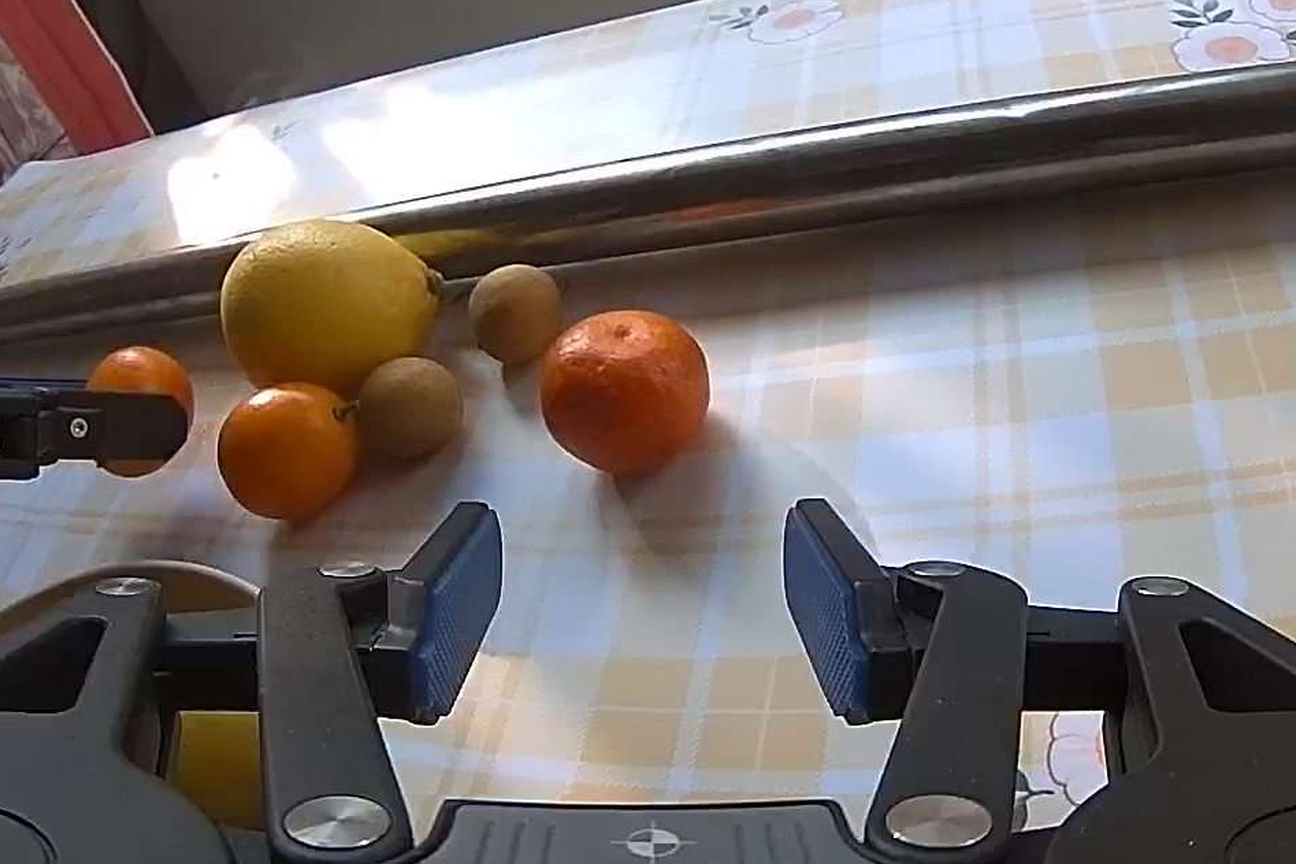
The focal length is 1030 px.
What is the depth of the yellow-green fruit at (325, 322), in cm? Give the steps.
Physical span: about 4.7 cm
Endpoints: (320, 384), (336, 220)
Span in the image = sqrt((336 - 320)^2 + (384 - 220)^2) = 165 px
Depth = focal length * physical span / span in the image = 1030 * 4.7 / 165 = 29.3 cm
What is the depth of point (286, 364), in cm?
27.1
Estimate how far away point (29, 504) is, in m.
0.322
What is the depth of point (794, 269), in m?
0.278
